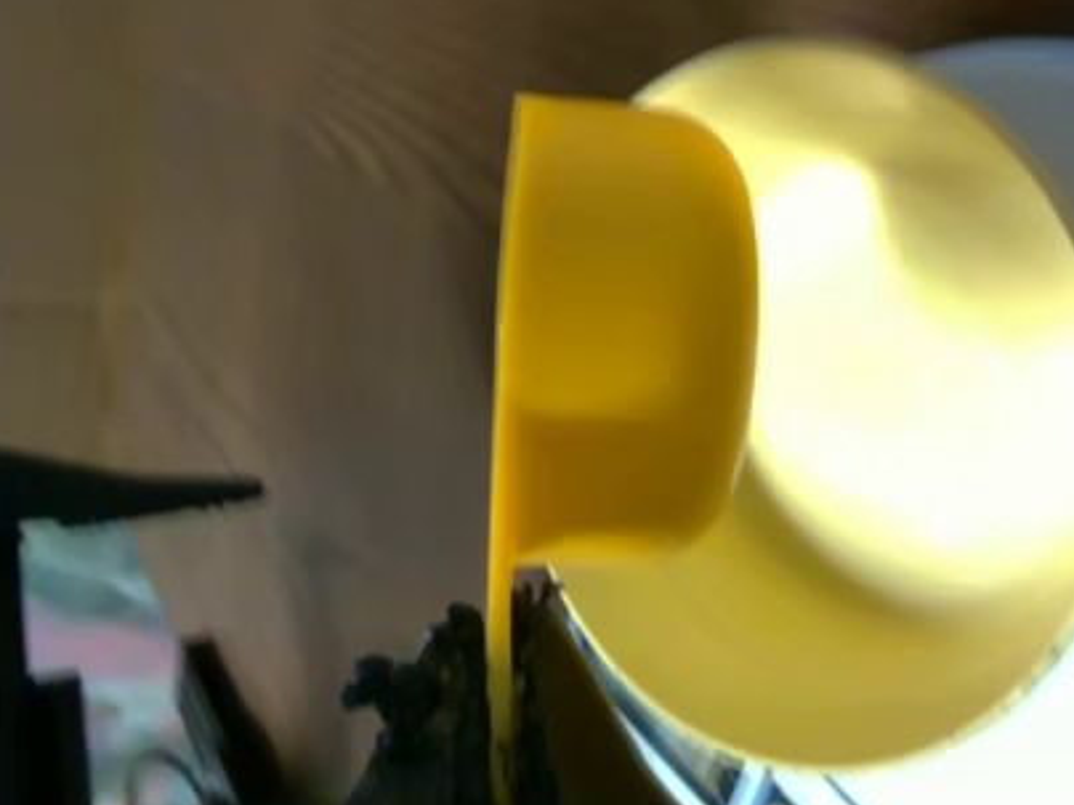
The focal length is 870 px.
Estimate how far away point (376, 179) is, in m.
0.420
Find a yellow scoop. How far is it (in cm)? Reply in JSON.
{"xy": [806, 482], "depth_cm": 18.0}
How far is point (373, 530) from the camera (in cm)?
43.0
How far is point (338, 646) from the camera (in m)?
0.465
